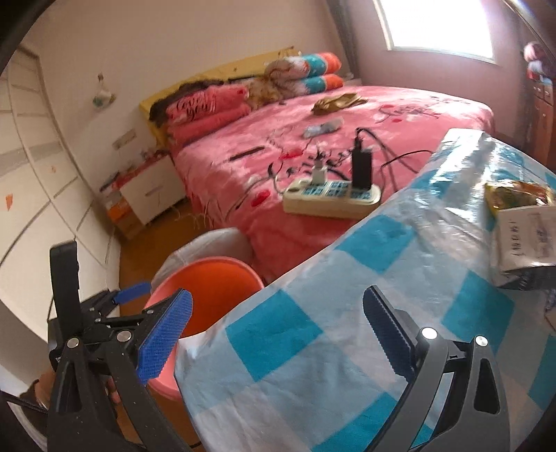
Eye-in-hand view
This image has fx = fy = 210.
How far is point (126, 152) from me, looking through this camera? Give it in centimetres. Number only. 154.1
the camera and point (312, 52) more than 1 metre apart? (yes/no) Yes.
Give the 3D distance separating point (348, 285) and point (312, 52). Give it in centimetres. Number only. 302.7
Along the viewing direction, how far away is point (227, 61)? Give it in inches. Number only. 65.5
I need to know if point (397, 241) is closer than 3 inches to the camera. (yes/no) No.
